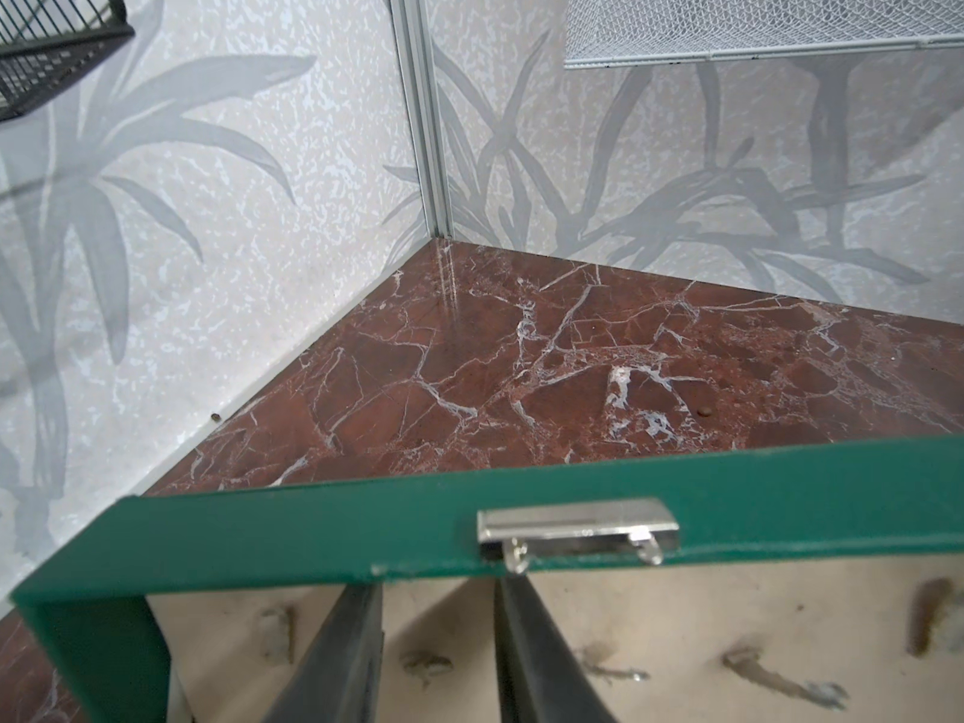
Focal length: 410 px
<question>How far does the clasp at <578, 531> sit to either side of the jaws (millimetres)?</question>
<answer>right: 24 mm</answer>
